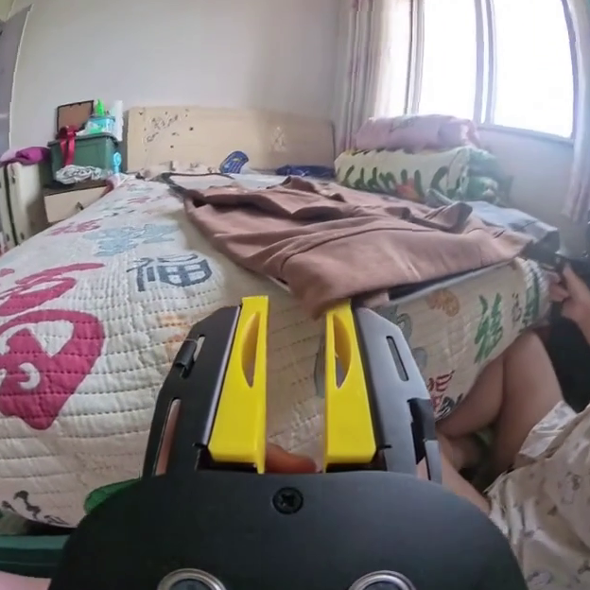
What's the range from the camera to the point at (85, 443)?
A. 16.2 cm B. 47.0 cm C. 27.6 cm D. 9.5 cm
A

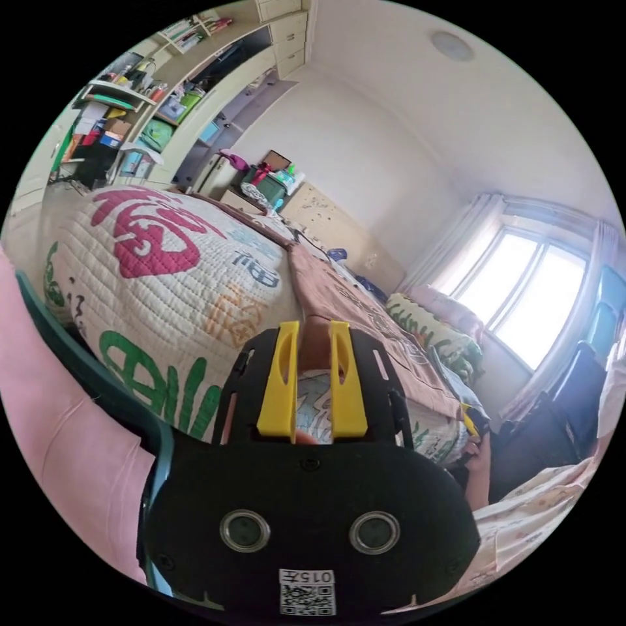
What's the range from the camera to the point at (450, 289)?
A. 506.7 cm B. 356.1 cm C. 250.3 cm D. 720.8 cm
C

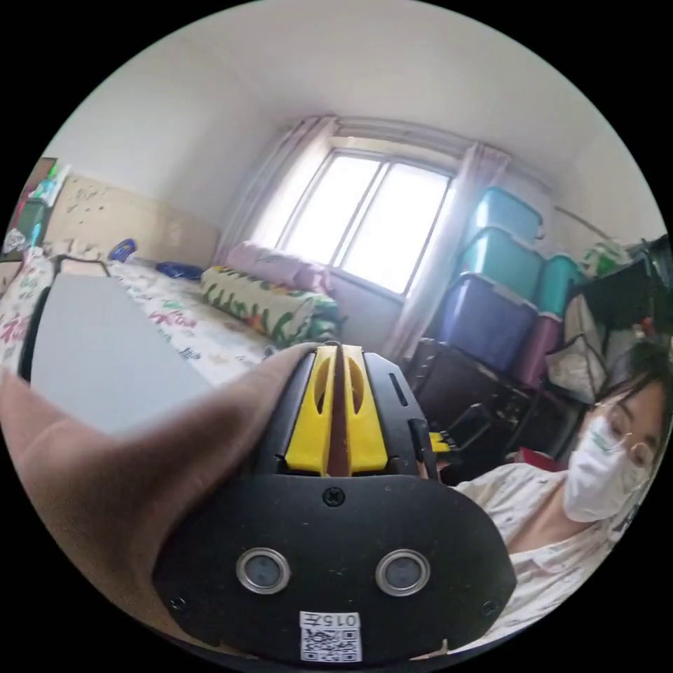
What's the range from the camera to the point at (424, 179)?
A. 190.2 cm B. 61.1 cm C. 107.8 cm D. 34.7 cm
A

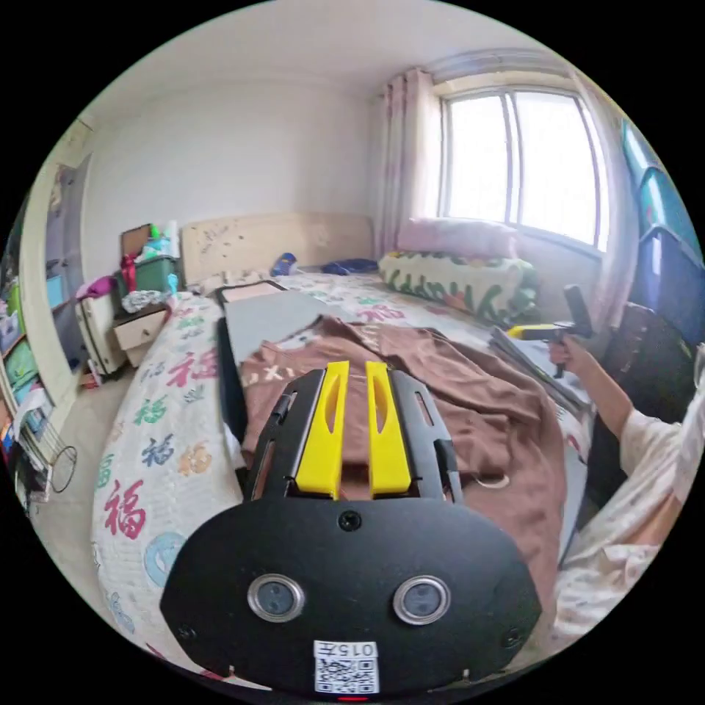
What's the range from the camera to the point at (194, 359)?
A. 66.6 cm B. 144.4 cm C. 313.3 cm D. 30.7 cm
A

